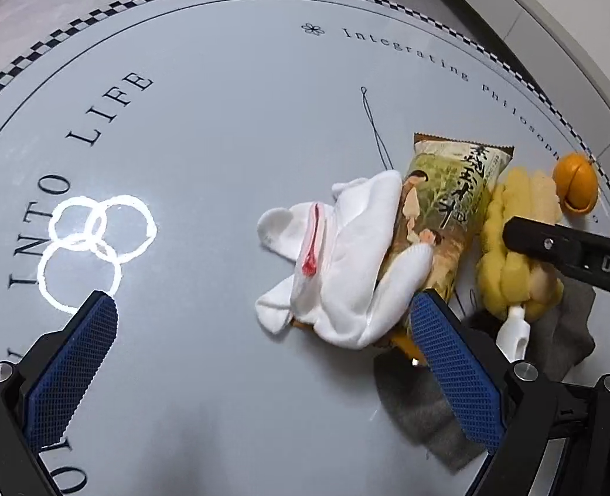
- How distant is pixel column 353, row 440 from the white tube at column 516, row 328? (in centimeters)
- 9.9 centimeters.
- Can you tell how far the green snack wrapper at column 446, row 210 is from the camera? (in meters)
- 0.186 meters.
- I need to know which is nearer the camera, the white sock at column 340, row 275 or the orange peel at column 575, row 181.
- The white sock.
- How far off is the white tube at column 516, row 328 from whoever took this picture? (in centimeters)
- 15.3 centimeters.
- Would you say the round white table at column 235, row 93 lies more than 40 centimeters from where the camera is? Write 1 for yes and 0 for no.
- 0
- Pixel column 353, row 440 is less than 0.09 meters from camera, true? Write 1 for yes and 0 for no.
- 0
